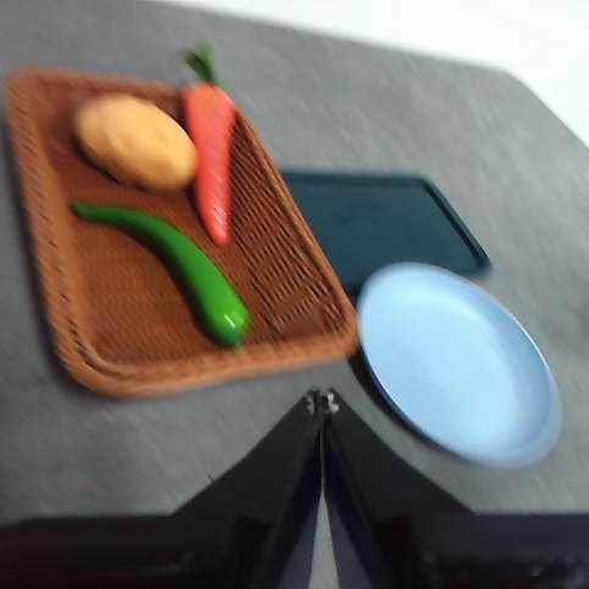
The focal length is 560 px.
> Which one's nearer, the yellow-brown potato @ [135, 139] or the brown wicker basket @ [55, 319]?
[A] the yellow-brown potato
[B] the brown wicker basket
[B] the brown wicker basket
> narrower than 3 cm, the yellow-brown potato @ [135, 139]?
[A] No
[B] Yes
[A] No
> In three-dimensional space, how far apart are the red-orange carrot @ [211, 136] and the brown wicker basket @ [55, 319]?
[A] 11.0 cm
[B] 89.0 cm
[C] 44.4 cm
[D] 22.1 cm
[D] 22.1 cm
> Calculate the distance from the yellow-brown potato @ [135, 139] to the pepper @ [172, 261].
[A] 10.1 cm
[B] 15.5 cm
[A] 10.1 cm
